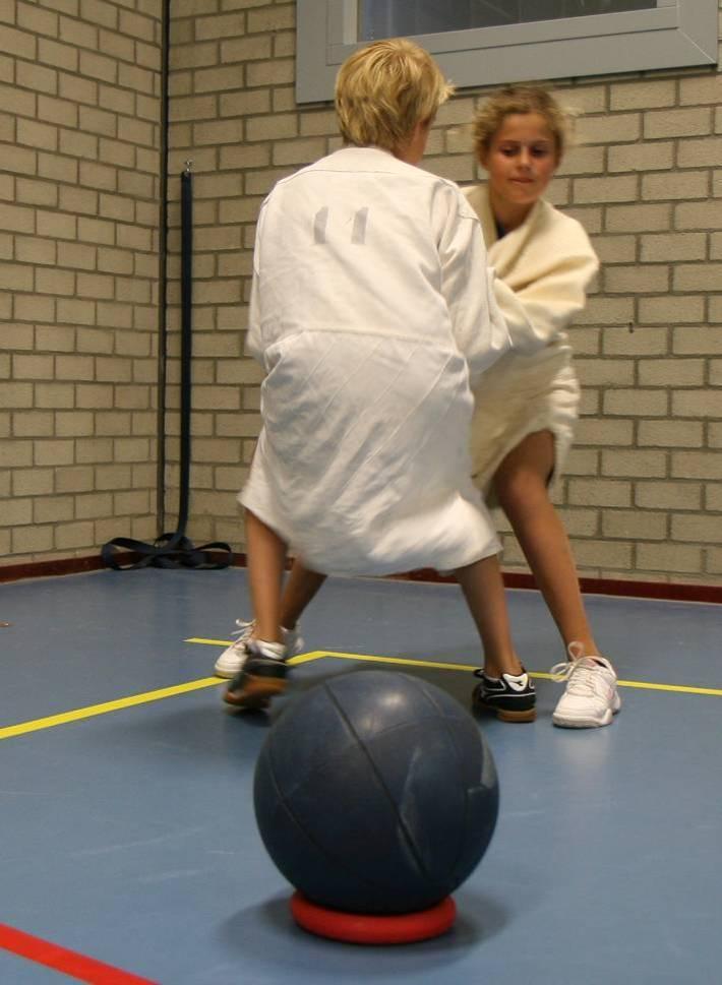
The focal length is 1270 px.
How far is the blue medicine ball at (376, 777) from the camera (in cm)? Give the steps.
Edges: (252, 792), (499, 792)
Real span ≈ 30.2 cm
Span in the image = 499 − 252 = 247 px
Depth = focal length × real span ÷ span in the image = 1270 × 30.2 ÷ 247 = 155.3 cm
